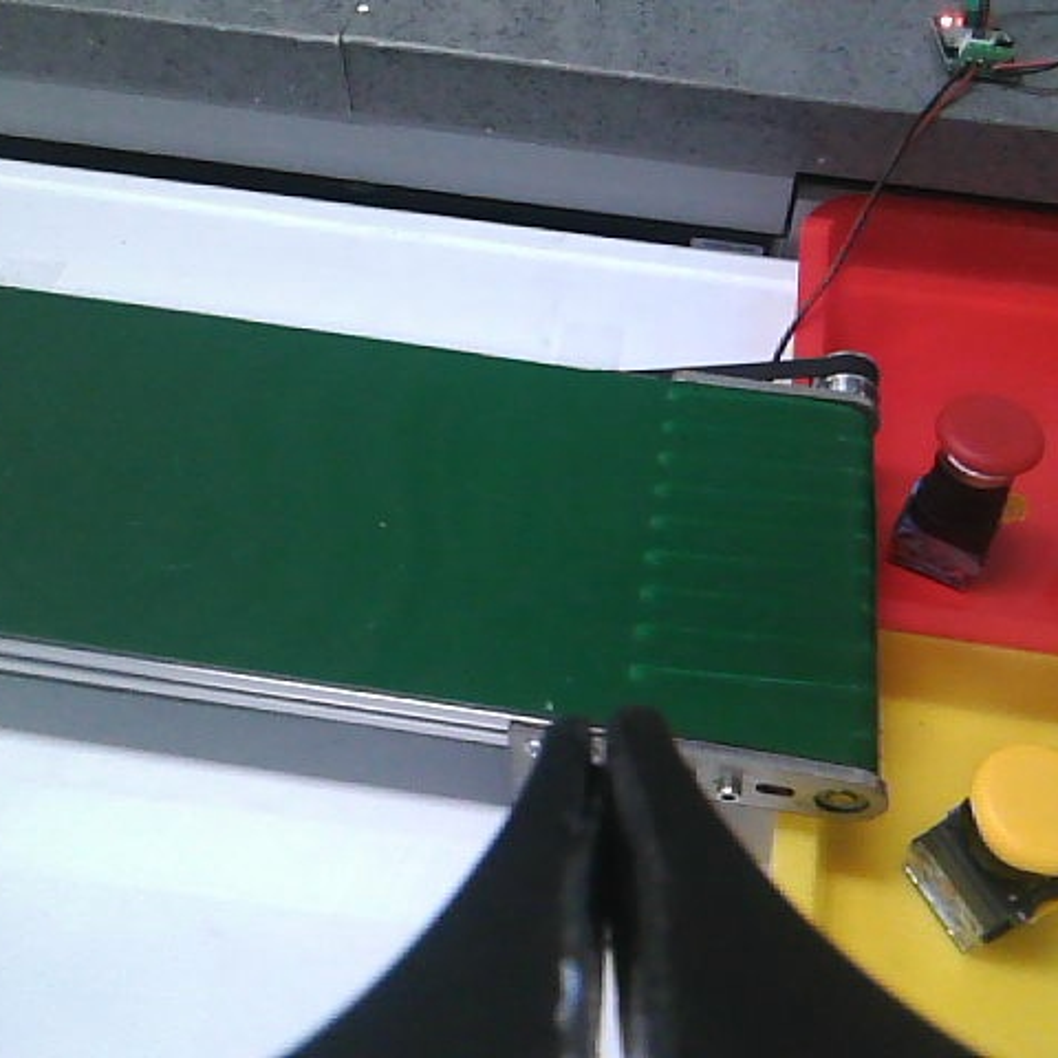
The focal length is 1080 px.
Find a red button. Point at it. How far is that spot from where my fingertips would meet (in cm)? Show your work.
Where the fingertips would meet: pixel (614, 798), depth ≈ 11.7 cm
Red button: pixel (990, 435), depth ≈ 39.6 cm
Forward = object depth - fingertip depth = 39.6 - 11.7 = 27.9 cm
Right of the fingertips ≈ 13.9 cm
Down from the fingertips ≈ -5.8 cm
Total distance = √(forward² + right² + down²) = √(27.9² + 13.9² + (-5.8)²) = 31.7 cm
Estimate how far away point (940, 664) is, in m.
0.404
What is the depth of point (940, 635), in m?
0.397
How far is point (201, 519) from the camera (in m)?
0.371
